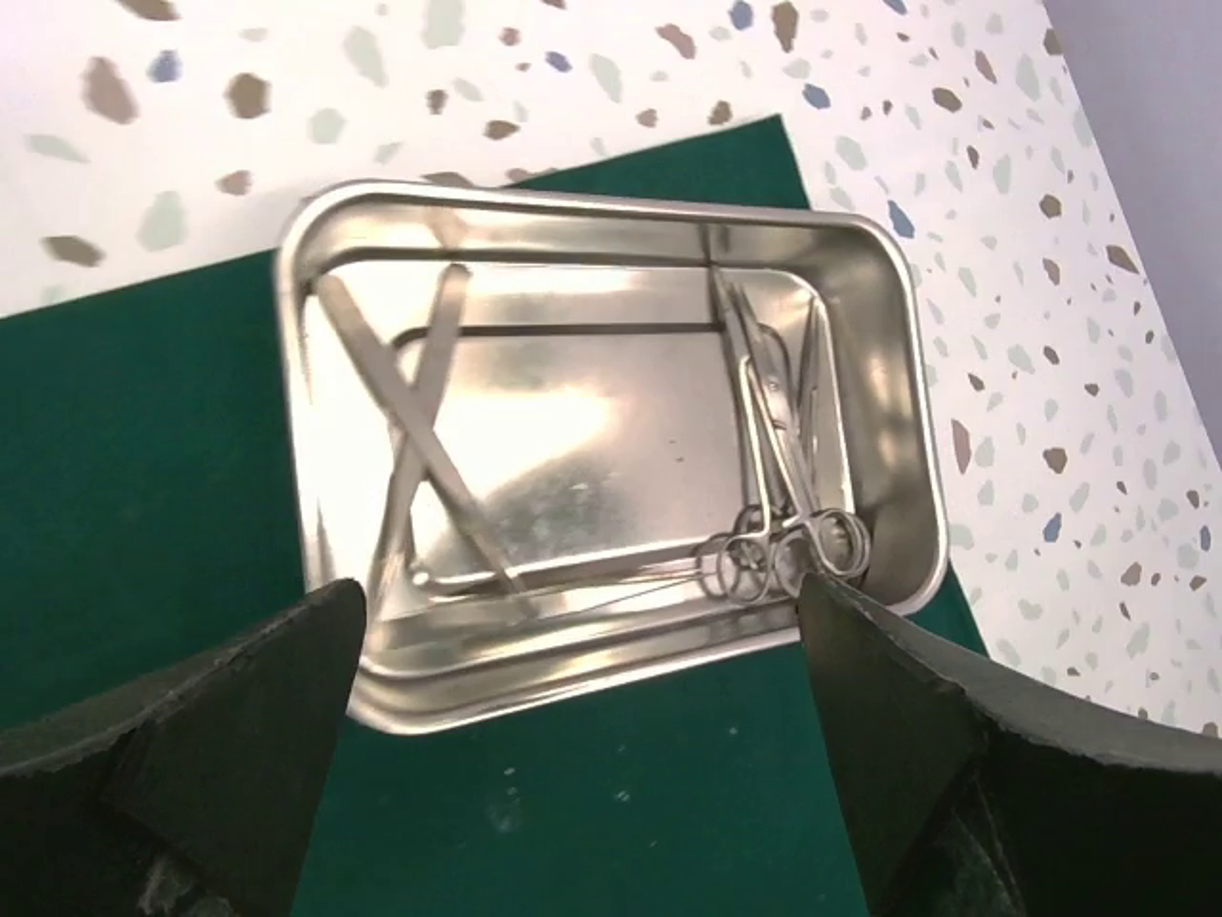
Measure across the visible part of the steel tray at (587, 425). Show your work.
True span ≈ 16.4 cm
Edge pixels: (576, 198), (643, 676)
Span in pixels = √((643 - 576)² + (676 - 198)²) = 483 px
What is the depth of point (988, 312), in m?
0.396
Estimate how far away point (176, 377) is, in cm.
22.8
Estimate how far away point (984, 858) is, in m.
0.076
